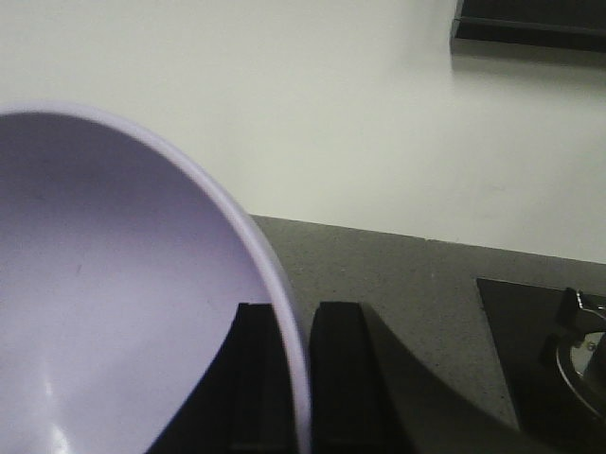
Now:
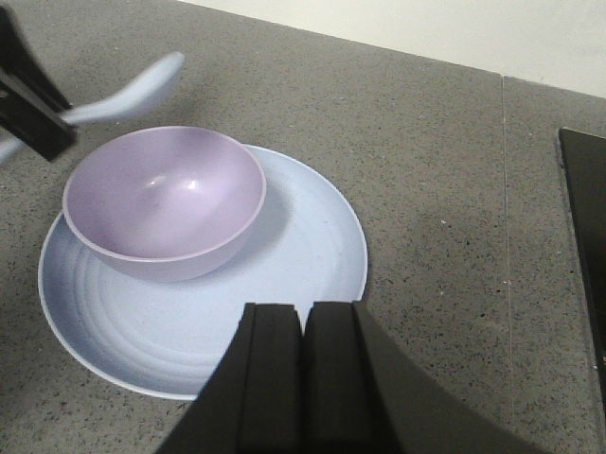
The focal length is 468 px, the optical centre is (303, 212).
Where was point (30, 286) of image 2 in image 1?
out of view
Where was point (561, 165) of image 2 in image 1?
[483, 309]
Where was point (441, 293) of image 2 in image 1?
hidden
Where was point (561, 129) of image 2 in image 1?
[477, 278]
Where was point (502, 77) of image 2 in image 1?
[426, 240]
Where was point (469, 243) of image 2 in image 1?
hidden
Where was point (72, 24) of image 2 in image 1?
hidden
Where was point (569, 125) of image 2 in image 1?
[483, 274]
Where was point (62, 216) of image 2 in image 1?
hidden
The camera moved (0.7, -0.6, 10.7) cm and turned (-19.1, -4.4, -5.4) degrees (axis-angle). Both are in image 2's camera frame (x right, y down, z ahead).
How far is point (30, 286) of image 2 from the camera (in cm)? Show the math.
Match in image 1: out of view, so can't triangulate
Depth by eye ≈ 32.3 cm
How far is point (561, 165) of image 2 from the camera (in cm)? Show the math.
Match in image 1: (483, 309)
Lens distortion: small
With the camera's turn undone = (483, 309) rotated by (19.1, 4.4, 5.4) degrees = (519, 171)
Shift in x = 519 - 561 = -42 px
Pixels from centre = 519 - 303 = 216 px
Depth = (focal length * move right - pixels from centre * move ahead) / shift = (468 * 0.7 - 216 * 10.7) / (-42) = (327.6 - 2311.2) / (-42) = -1983.6 / (-42) = 47.2 cm
